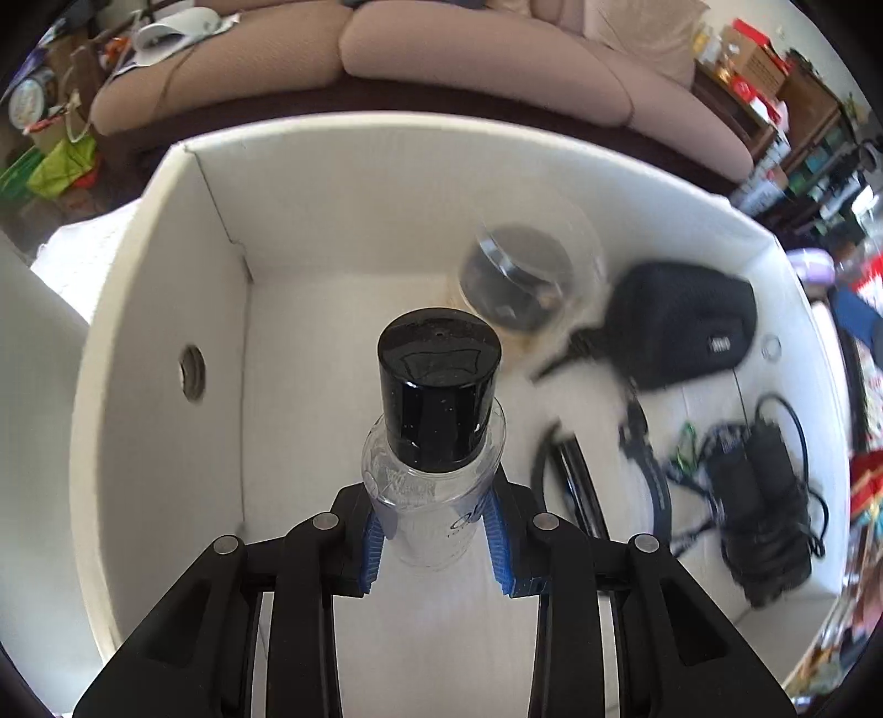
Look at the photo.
Question: Vertically in the image, from the black cap seen at (440, 357) to the shallow white cardboard box seen at (274, 245): up or down?
Answer: up

Question: From the camera's view, does the shallow white cardboard box seen at (274, 245) sit to the right or to the left of the black cap seen at (440, 357)?
Answer: left

Question: Is the black cap seen at (440, 357) closer to the camera or farther from it than the shallow white cardboard box seen at (274, 245)?
Answer: closer

Question: Given a 1 centimetre finger opening, is the black cap seen at (440, 357) too wide? (Y/N)
Answer: Y.

